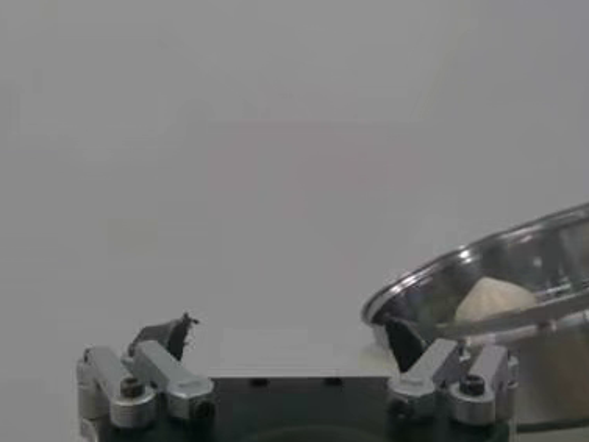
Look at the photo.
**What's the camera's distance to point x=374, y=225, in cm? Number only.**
73.4

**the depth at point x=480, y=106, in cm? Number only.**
75.7

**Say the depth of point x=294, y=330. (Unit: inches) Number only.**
28.2

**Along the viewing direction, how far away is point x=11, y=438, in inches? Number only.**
24.9

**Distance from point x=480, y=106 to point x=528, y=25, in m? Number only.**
0.144

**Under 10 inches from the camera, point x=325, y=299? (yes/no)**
No

